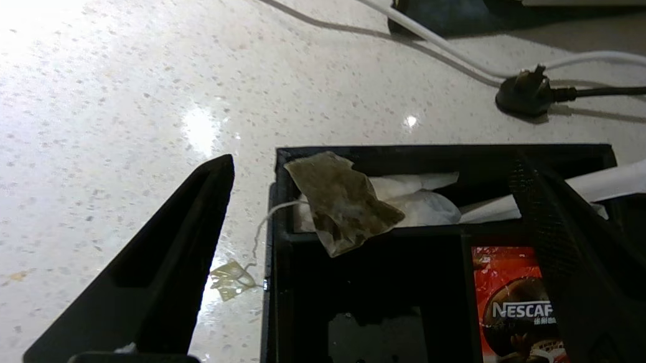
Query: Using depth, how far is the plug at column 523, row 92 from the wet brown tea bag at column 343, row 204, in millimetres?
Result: 212 mm
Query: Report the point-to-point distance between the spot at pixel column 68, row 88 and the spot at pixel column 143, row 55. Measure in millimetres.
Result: 55 mm
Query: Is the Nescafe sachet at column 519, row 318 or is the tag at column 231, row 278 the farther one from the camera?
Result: the tag
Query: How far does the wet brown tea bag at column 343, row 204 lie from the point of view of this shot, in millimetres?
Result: 158 mm
